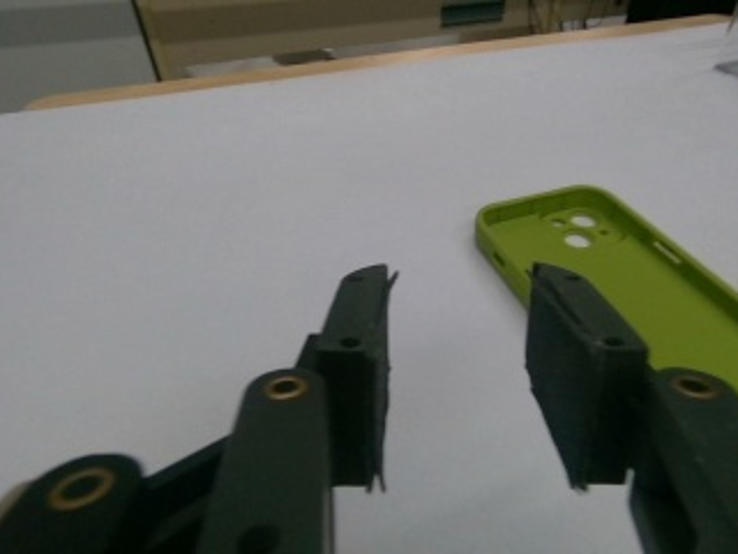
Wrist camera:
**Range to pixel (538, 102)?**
365mm

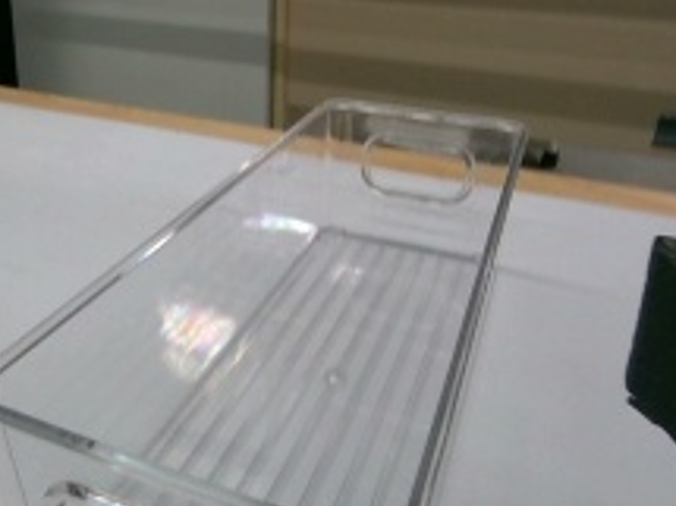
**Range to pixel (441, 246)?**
369mm

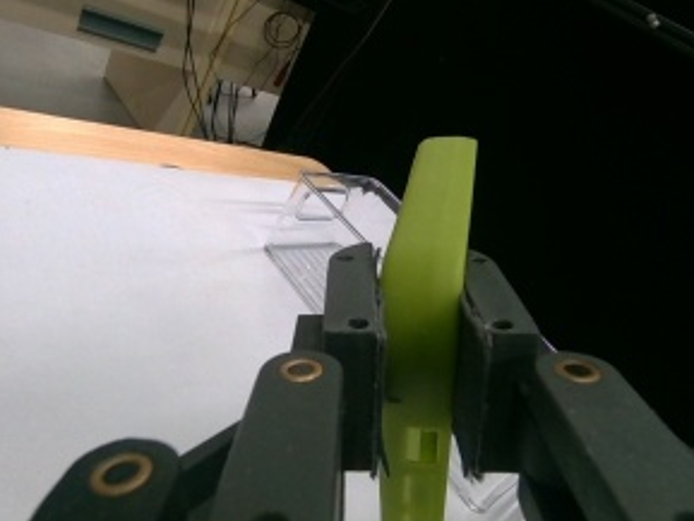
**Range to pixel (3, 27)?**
1898mm

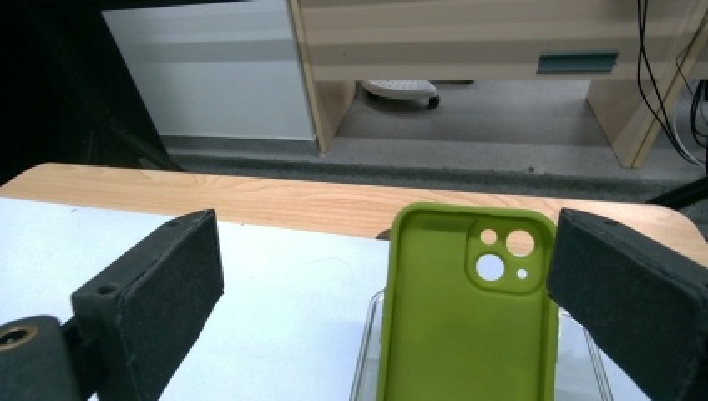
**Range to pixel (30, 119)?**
1192mm

